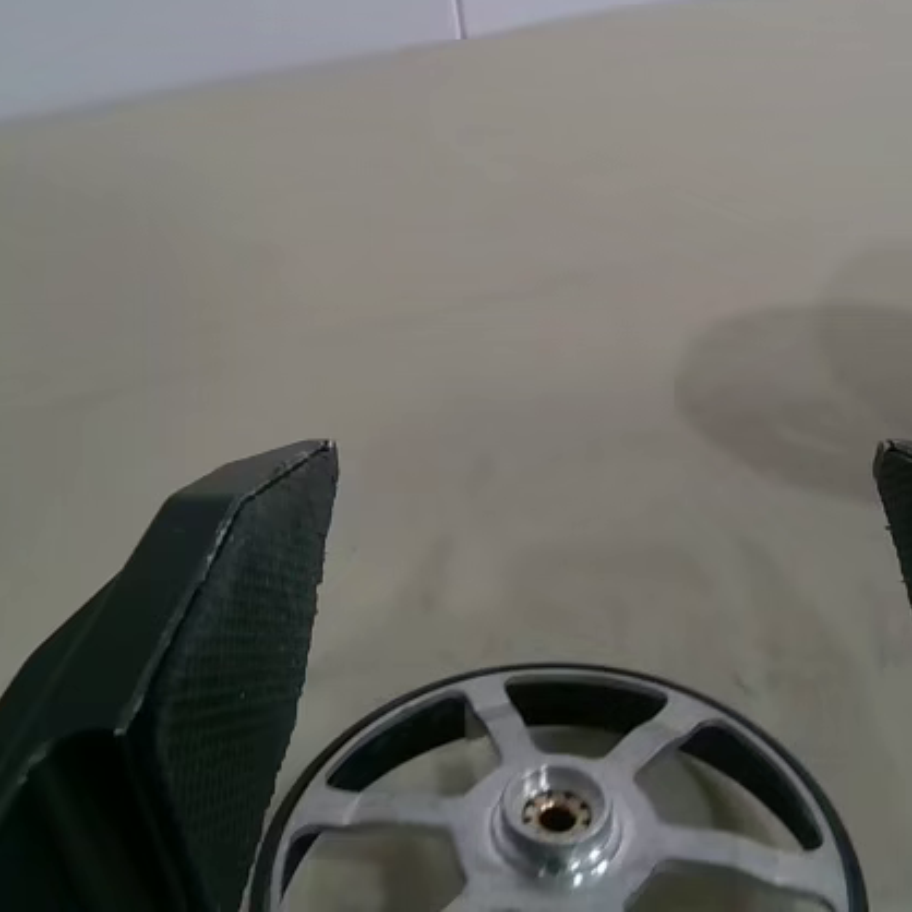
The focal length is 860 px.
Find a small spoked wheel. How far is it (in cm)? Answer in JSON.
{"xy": [557, 830], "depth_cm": 11.7}
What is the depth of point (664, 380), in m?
0.242
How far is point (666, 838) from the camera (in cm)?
11.5
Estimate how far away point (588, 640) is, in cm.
17.1
